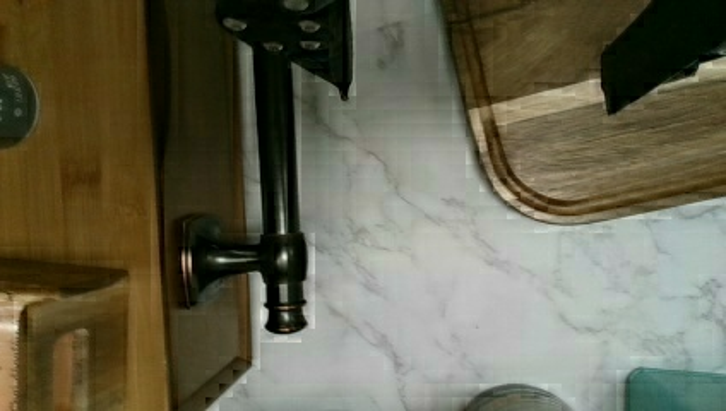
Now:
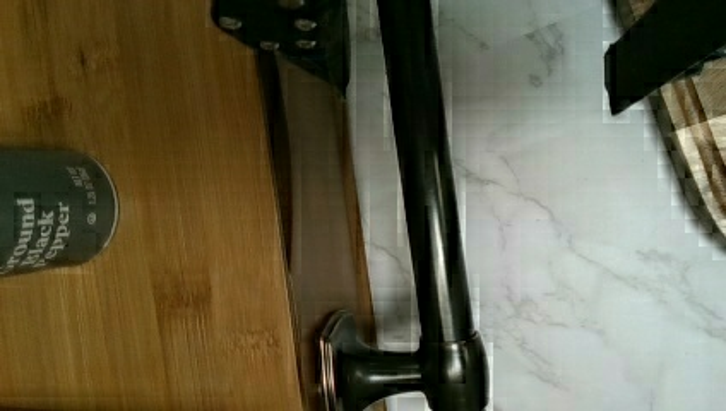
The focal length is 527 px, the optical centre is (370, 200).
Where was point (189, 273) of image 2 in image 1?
[86, 160]
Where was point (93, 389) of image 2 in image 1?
[9, 240]
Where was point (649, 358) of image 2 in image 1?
[444, 277]
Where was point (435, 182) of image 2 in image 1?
[280, 121]
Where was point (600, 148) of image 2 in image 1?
[423, 119]
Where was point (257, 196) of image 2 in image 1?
[140, 109]
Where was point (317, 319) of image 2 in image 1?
[185, 213]
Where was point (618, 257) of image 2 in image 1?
[429, 201]
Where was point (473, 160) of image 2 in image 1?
[334, 120]
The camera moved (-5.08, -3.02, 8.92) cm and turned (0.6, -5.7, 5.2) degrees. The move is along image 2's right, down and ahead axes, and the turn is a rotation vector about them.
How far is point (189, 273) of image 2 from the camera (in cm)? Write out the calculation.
Same point in image 1: (86, 160)
Lens distortion: small
With the camera's turn undone = (86, 160) rotated by (-0.6, 5.7, -5.2) degrees = (148, 190)
Parallax in y = 190 - 273 = -83 px
Pixels from centre = 190 - 200 = -10 px
Depth = (focal length * move down - pixels from centre * move ahead) / parallax = (527 * (-3.02) - (-10) * 8.92) / (-83) = (-1591.54 - (-89.2)) / (-83) = -1502.34 / (-83) = 18.1 cm
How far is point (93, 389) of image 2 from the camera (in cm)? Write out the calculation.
Same point in image 1: (9, 240)
Lens distortion: small
With the camera's turn undone = (9, 240) rotated by (-0.6, 5.7, -5.2) degrees = (86, 271)
Parallax in y = 271 - 389 = -118 px
Pixels from centre = 271 - 200 = 71 px
Depth = (focal length * move down - pixels from centre * move ahead) / parallax = (527 * (-3.02) - 71 * 8.92) / (-118) = (-1591.54 - 633.32) / (-118) = -2224.86 / (-118) = 18.9 cm
